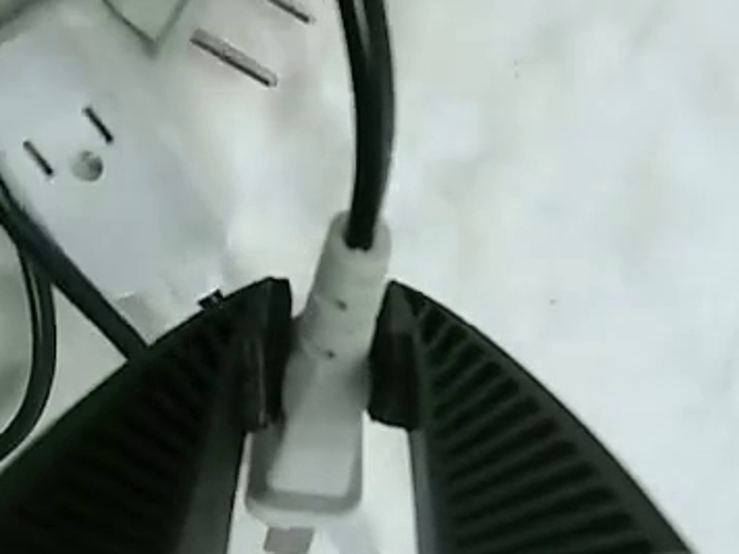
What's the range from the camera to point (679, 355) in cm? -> Around 18.8 cm
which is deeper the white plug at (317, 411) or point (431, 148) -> Point (431, 148)
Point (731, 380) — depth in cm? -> Around 19.1 cm
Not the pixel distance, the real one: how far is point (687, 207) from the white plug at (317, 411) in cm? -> Around 8.4 cm
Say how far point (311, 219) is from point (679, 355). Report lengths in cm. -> Around 7.8 cm
